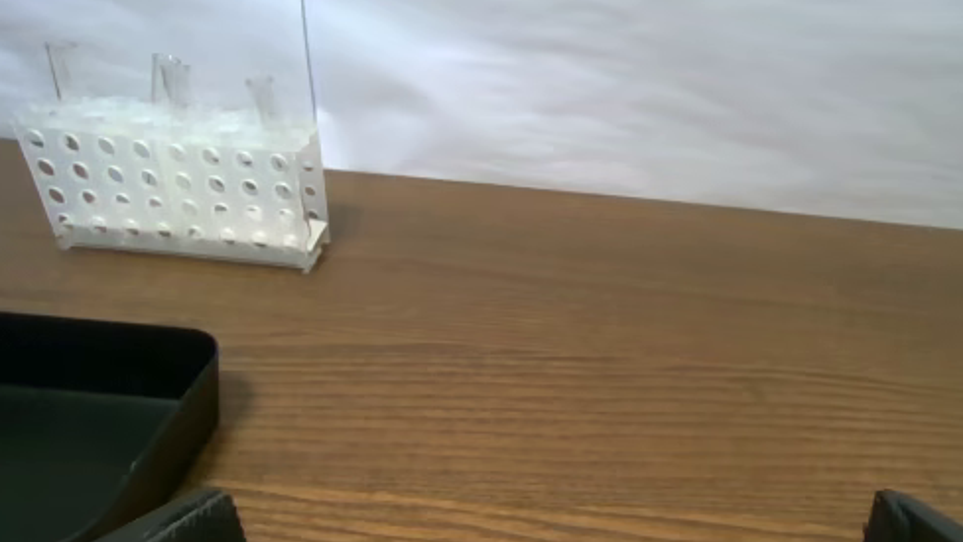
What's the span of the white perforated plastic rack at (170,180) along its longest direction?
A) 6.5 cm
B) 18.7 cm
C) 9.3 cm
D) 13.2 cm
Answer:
B
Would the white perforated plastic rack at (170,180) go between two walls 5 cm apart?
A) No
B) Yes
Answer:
A
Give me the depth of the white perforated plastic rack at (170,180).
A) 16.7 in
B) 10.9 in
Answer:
A
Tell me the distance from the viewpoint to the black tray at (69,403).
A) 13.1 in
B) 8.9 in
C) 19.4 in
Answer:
A
